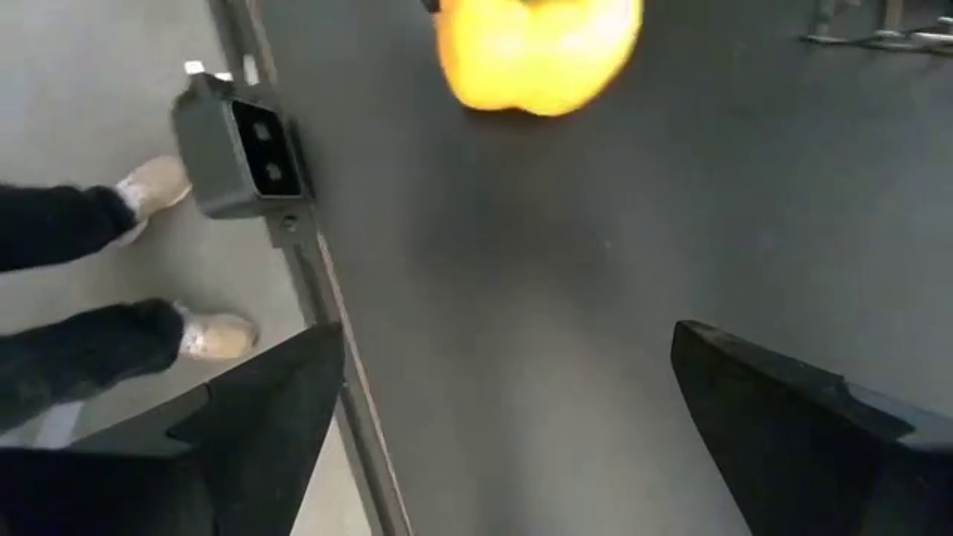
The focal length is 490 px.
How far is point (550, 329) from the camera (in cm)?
24.5
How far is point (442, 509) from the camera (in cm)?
26.0
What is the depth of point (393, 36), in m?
0.236
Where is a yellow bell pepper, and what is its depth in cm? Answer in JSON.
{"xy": [533, 52], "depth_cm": 16.8}
